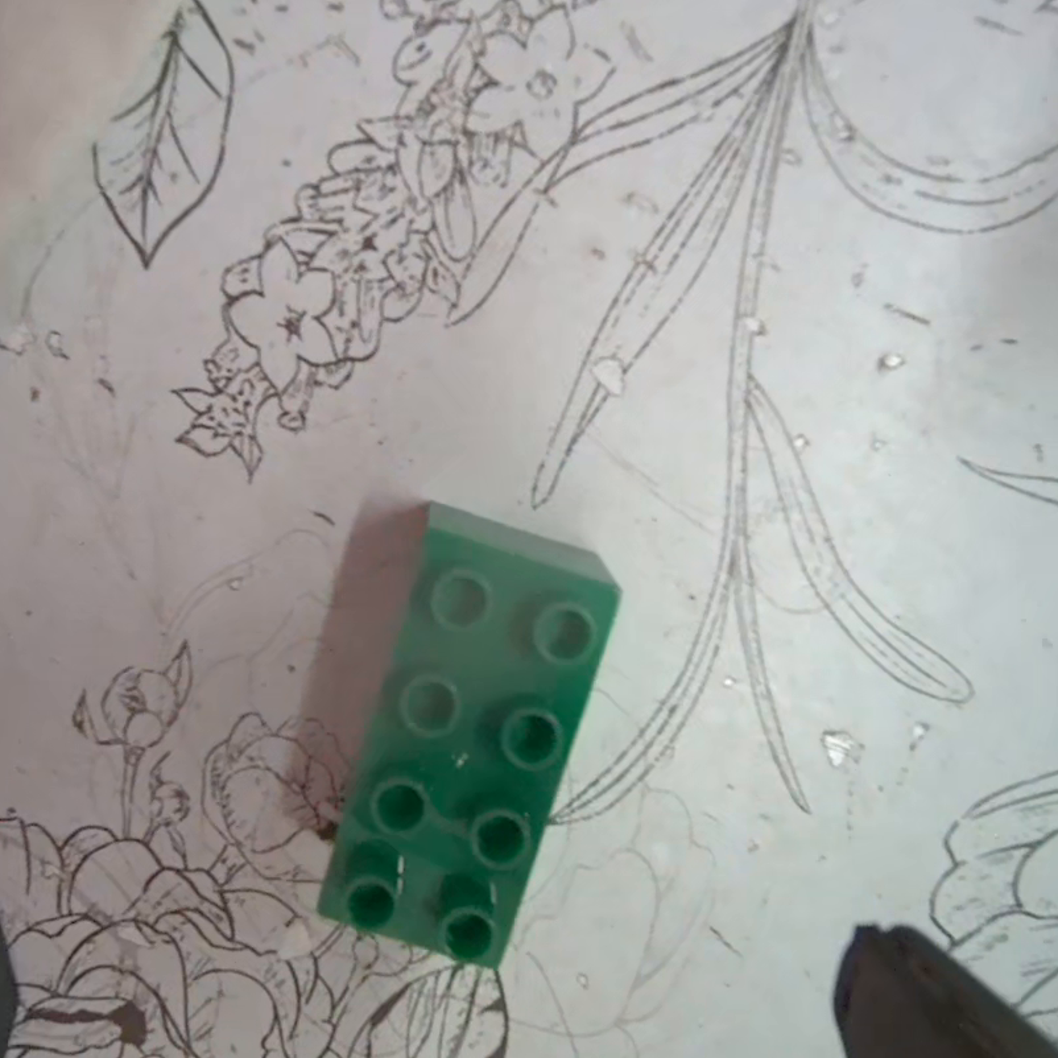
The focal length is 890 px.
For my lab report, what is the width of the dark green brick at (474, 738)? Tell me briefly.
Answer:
roughly 31 mm
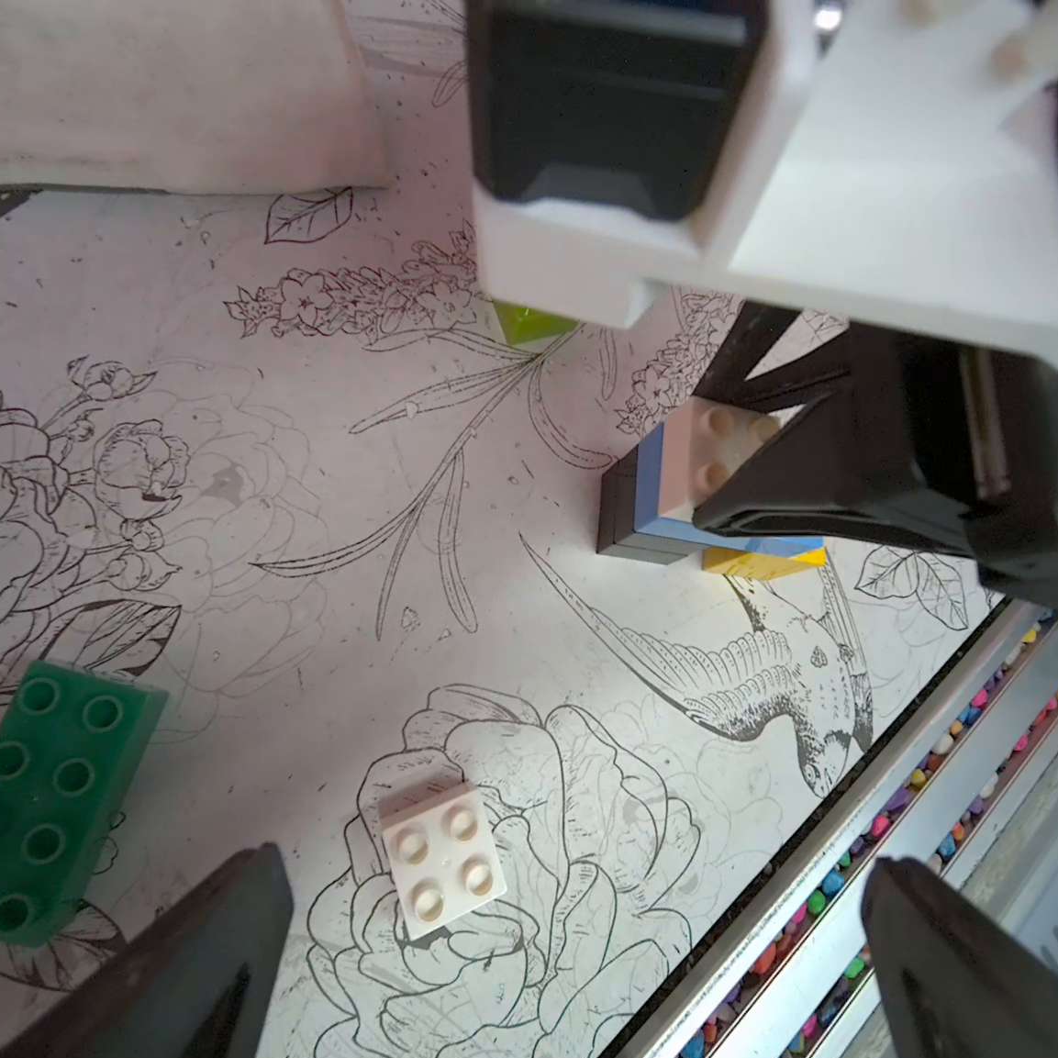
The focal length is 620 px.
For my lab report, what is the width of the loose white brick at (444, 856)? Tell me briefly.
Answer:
roughly 32 mm
